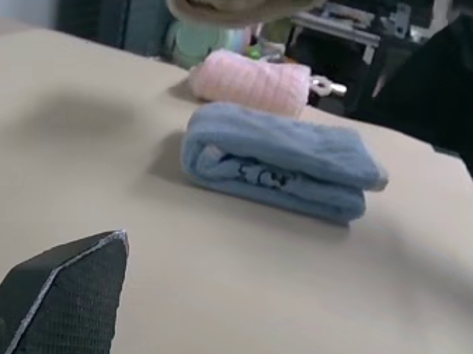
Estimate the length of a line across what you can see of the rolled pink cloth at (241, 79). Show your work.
Real size ≈ 13.6 cm
Edge pixels: (191, 70), (308, 93)
Size in the image = sqrt((308 - 191)^2 + (93 - 70)^2) = 119 px
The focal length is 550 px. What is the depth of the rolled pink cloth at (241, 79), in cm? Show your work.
Depth = focal length * real size / size in the image = 550 * 13.6 / 119 = 62.9 cm
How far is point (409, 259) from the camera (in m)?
0.39
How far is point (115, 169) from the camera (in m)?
0.40
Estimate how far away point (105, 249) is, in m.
0.09
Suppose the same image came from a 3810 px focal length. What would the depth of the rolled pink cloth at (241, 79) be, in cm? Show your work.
Depth = focal length * real size / size in the image = 3810 * 13.6 / 119 = 435.4 cm
